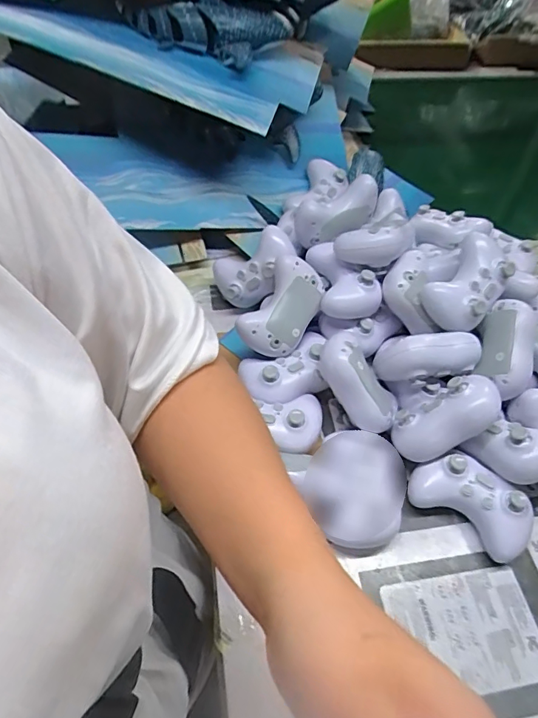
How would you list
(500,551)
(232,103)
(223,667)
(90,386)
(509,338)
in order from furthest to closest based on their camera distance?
(232,103), (509,338), (500,551), (223,667), (90,386)

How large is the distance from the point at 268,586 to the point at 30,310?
0.140m

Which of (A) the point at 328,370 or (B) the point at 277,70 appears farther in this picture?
(B) the point at 277,70

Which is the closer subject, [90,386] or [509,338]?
[90,386]

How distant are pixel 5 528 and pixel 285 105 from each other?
619mm

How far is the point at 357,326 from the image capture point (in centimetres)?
53.5

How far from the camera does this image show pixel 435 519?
0.468 meters

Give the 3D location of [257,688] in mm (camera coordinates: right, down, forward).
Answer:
(-9, 261, 371)

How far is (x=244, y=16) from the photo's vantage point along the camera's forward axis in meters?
0.602

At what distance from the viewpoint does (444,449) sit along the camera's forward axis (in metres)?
0.453

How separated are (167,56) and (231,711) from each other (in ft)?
2.325

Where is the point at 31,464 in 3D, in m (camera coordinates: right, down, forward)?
(-0.075, 0.034, 0.149)

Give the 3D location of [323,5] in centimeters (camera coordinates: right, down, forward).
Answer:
(11.4, -73.5, 97.6)

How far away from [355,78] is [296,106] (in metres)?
0.575

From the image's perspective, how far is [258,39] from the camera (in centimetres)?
65.5

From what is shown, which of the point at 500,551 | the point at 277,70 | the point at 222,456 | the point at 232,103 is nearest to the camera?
the point at 222,456

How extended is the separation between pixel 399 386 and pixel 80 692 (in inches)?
16.47

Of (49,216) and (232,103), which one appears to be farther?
(232,103)

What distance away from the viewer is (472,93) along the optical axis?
53.53 inches

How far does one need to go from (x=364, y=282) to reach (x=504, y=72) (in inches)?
50.09

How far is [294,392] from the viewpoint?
0.521 metres

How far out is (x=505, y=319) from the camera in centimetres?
50.8

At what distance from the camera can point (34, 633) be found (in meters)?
0.142
